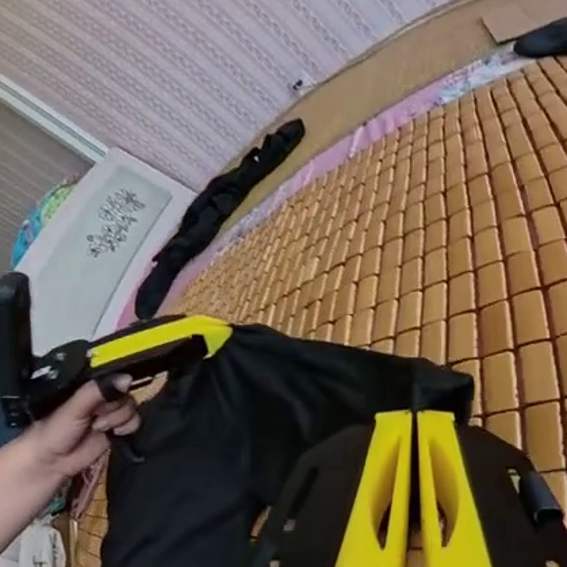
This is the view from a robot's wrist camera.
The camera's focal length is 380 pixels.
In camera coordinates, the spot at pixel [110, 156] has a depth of 6 feet.
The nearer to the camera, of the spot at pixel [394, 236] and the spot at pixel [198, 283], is the spot at pixel [394, 236].
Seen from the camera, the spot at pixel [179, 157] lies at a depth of 6 feet.
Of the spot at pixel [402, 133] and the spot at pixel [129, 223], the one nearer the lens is the spot at pixel [402, 133].
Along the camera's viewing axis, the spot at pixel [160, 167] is 6 feet out.
